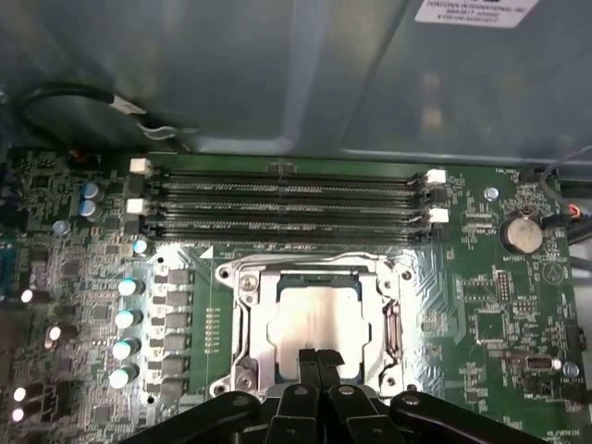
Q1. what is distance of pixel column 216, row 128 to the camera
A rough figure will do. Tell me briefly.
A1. Around 0.18 meters.

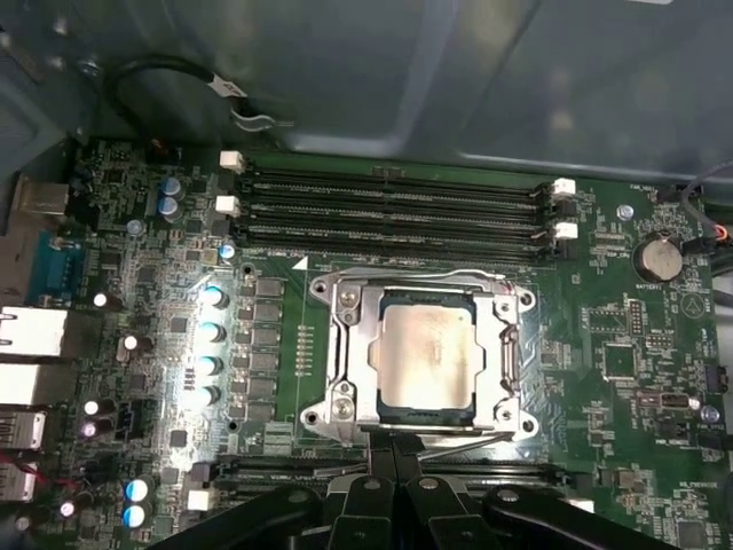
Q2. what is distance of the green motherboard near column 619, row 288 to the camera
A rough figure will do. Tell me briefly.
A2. Around 0.21 meters.

